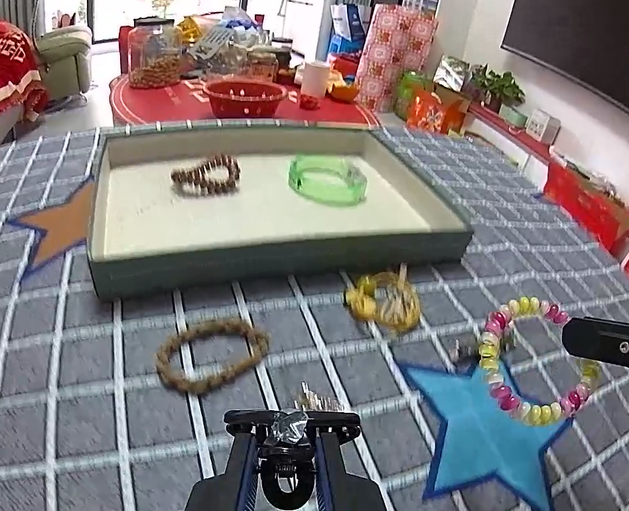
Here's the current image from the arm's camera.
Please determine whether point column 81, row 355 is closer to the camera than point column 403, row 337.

yes

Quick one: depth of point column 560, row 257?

The camera depth at point column 560, row 257 is 15.8 inches.

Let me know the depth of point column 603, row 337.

The camera depth at point column 603, row 337 is 5.9 inches.

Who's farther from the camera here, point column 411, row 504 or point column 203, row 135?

Depth comparison of point column 411, row 504 and point column 203, row 135: the farther is point column 203, row 135.

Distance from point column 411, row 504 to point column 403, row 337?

A straight line from point column 403, row 337 to point column 411, row 504 would be 4.3 inches long.

